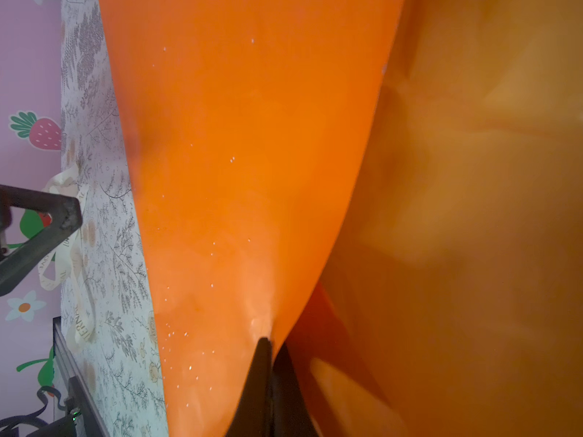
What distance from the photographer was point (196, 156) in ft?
0.390

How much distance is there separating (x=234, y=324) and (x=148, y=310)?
0.155 metres

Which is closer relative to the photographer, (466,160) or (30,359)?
(466,160)

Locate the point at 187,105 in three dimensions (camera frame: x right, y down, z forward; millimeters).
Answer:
(-54, -55, 121)

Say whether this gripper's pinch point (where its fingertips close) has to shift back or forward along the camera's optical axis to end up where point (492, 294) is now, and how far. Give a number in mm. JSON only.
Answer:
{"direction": "back", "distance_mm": 27}

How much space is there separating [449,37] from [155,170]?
5.80 inches

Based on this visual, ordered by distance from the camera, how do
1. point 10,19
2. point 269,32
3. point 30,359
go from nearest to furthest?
1. point 269,32
2. point 10,19
3. point 30,359

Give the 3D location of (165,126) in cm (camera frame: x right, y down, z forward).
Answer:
(-7.3, -4.9, 13.4)

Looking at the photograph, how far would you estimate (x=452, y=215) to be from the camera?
0.068 metres

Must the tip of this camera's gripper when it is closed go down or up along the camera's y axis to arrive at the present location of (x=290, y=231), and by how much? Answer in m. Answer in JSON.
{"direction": "up", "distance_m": 0.044}

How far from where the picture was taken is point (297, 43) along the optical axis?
3.11 inches

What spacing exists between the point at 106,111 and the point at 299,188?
331 millimetres

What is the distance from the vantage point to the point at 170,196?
13.6 centimetres

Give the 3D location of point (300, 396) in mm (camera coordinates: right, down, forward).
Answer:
(2, 44, 67)

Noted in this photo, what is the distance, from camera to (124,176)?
0.253m

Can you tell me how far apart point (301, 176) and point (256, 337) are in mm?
67

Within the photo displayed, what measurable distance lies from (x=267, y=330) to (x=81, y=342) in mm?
470

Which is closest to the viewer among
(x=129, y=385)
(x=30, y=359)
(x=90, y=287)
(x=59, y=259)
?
(x=129, y=385)

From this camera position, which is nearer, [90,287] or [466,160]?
[466,160]

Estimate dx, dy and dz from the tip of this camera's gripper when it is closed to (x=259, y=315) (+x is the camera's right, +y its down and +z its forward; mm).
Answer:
(-5, -10, 10)

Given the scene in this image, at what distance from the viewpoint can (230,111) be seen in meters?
0.103

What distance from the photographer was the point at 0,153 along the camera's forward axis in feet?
1.461

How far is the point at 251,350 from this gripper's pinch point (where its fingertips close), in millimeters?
15

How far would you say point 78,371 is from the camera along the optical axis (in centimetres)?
40.4

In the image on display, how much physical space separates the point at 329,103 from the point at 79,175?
0.469 metres

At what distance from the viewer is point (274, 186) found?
0.301 feet

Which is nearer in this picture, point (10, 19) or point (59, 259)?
point (59, 259)
